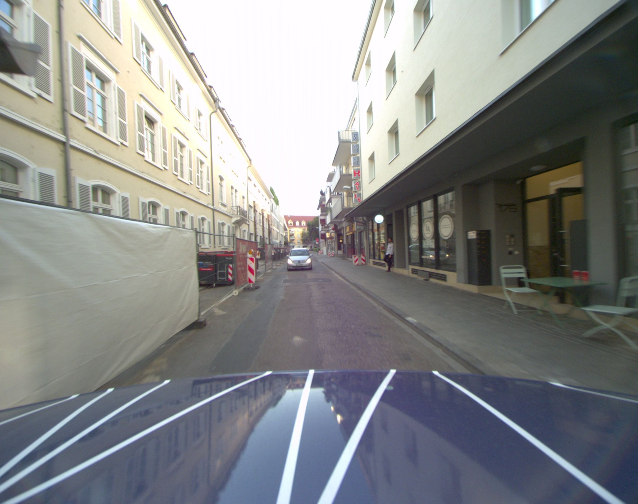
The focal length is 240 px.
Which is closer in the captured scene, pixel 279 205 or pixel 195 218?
pixel 195 218

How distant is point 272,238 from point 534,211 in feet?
164

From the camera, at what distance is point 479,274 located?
266 inches

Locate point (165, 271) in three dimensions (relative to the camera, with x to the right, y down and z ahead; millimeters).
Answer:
(-2313, 292, 3540)

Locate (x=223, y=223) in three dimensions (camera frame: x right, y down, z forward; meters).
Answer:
(-8.47, -2.47, 20.88)

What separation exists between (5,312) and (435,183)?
356 inches

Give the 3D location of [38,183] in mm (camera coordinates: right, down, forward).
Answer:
(-7403, -1796, 6096)

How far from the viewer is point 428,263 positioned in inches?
431

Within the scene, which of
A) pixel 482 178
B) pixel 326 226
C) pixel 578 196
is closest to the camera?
pixel 578 196

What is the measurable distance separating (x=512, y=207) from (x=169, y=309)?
8280mm

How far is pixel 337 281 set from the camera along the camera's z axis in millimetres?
12017

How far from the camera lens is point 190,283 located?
4450mm

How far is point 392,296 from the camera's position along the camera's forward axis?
7567 mm

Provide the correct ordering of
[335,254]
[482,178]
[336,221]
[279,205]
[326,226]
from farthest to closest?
1. [279,205]
2. [326,226]
3. [335,254]
4. [336,221]
5. [482,178]

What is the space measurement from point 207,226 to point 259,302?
1199cm

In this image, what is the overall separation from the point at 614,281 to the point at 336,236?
32235mm

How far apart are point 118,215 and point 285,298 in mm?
7077

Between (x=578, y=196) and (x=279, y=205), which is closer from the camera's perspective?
(x=578, y=196)

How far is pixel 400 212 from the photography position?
39.2ft

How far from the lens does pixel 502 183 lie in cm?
641

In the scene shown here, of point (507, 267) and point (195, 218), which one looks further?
point (195, 218)

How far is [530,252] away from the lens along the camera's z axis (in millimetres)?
6592

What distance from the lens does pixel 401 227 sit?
12211 millimetres
